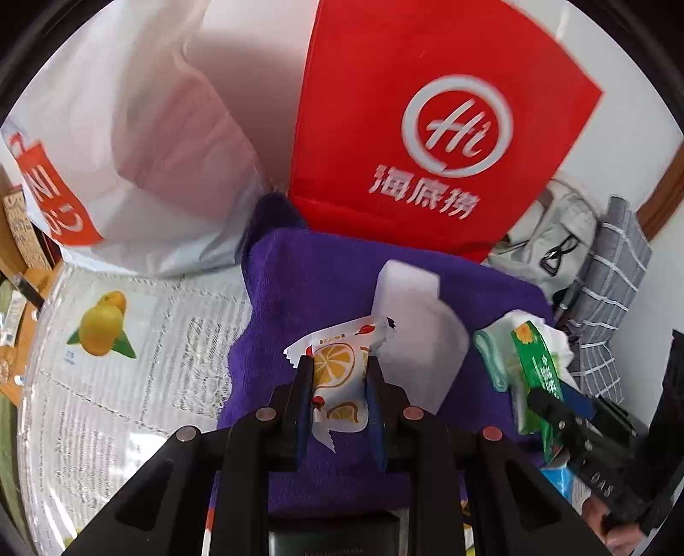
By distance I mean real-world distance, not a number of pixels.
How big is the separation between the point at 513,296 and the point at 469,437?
26.4 centimetres

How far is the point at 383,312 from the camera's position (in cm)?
19.5

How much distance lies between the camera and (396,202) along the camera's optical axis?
0.691 ft

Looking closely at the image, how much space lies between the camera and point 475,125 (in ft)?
0.45

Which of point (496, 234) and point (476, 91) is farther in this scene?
point (496, 234)

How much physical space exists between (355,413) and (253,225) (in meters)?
0.17

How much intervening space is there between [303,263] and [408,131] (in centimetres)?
12.9

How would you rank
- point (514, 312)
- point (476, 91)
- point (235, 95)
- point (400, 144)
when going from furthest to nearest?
point (514, 312), point (235, 95), point (400, 144), point (476, 91)

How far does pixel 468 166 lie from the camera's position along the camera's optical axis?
6.69 inches

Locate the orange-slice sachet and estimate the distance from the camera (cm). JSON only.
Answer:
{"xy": [340, 376], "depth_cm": 11.1}

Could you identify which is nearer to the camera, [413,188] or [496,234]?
[413,188]

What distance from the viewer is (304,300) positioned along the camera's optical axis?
0.20 m

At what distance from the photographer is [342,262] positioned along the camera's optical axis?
21.8cm

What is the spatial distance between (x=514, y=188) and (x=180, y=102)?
25.7 cm

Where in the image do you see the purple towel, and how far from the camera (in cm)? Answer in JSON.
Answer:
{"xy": [307, 282], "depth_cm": 20.5}

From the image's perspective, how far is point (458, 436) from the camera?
66 mm

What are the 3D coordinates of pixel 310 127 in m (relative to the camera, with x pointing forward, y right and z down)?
(0.158, -0.019, -0.121)

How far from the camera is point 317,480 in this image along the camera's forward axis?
5.31 inches

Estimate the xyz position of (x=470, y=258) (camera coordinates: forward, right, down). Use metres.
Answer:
(0.261, 0.145, -0.042)
